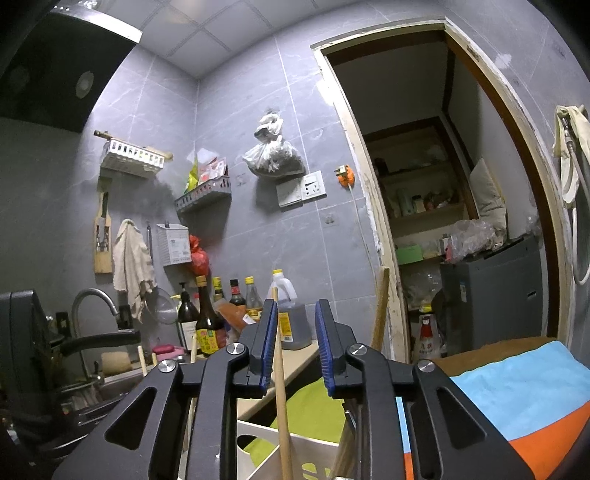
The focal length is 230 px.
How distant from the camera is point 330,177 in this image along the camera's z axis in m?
0.709

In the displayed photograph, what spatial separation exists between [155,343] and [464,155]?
7.520 feet

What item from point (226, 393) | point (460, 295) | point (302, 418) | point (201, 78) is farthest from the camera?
point (201, 78)

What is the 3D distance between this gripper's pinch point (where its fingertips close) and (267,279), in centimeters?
67.6

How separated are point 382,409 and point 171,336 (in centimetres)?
88.4

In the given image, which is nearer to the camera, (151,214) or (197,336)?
(197,336)

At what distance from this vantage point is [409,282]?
65.84 inches

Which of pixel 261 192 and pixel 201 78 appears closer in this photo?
pixel 261 192

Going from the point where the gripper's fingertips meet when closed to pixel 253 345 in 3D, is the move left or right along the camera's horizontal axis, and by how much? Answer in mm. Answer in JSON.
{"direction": "left", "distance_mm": 18}

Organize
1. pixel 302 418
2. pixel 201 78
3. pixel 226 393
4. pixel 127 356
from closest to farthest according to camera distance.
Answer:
pixel 226 393 → pixel 302 418 → pixel 127 356 → pixel 201 78

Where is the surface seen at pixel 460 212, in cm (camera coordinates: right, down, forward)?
(142.6, -28.6, 152.6)

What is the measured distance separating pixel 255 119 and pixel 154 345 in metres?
0.989

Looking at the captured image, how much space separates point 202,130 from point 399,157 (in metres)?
1.635

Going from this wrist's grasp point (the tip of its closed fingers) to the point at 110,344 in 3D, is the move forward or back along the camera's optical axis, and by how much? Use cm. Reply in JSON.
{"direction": "forward", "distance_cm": 12.5}

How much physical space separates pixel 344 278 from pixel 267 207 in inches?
14.56

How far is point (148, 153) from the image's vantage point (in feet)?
2.173

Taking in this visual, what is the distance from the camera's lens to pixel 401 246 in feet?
5.847

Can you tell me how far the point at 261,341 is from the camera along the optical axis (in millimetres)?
91

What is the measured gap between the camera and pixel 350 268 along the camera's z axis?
0.673m

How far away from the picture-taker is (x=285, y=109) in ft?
2.627

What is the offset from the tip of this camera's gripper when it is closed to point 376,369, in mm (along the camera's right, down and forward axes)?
(30, 9, -58)

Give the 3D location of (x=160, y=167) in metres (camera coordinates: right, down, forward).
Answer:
(-0.499, -0.300, 0.716)

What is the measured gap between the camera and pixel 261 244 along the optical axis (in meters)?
0.812

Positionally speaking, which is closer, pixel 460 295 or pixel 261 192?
pixel 261 192

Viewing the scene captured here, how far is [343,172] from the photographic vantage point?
2.183ft

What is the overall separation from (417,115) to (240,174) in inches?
69.39

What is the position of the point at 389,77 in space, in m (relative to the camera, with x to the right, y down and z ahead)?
(0.671, -1.174, 1.147)
